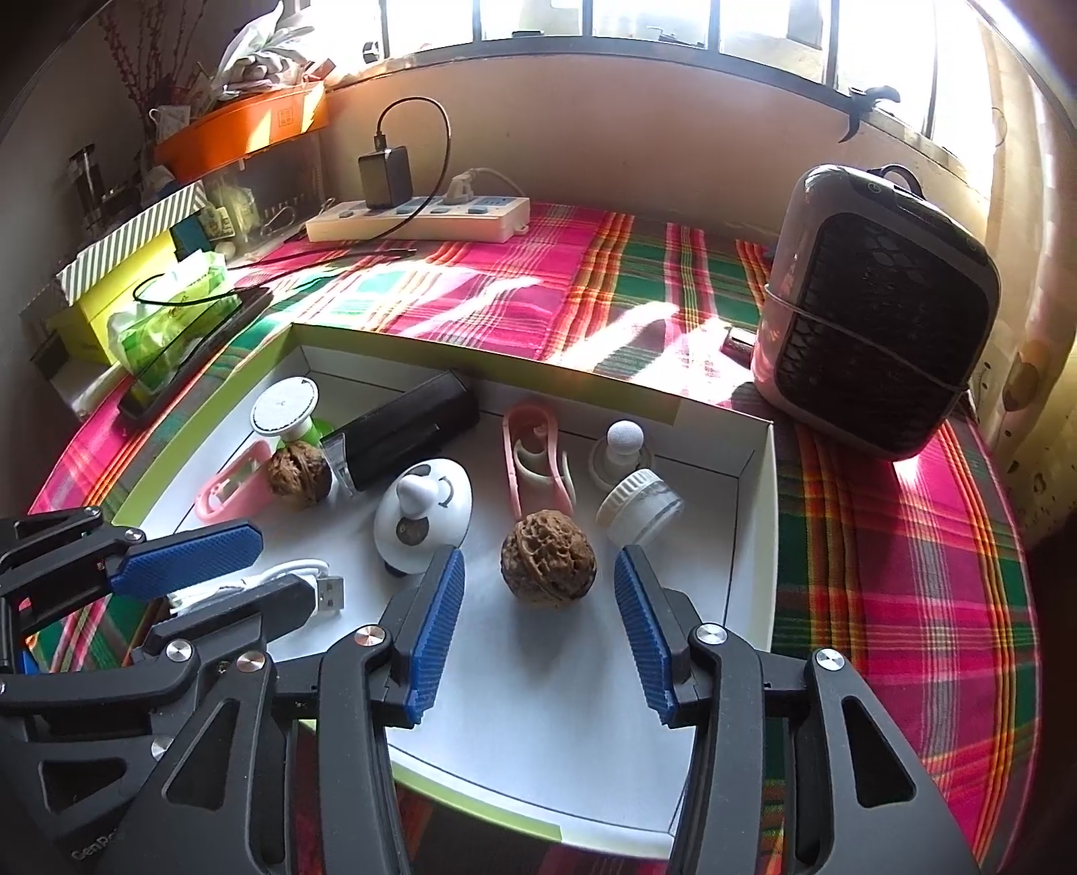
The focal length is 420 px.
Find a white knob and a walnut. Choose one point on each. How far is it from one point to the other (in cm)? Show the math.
White knob: at (417, 493), depth ≈ 13.0 cm
Walnut: at (547, 557), depth ≈ 11.6 cm
Offset across the image ≈ 4.5 cm
Depth offset = 13.0 - 11.6 = 1.4 cm
Straight-line distance = √(offset across the image² + depth offset²) = √(4.5² + 1.4²) = 4.7 cm
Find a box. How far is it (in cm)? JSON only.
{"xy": [540, 736], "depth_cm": 10.2}
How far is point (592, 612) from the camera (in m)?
0.129
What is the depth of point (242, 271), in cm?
35.3
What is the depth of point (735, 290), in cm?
28.5
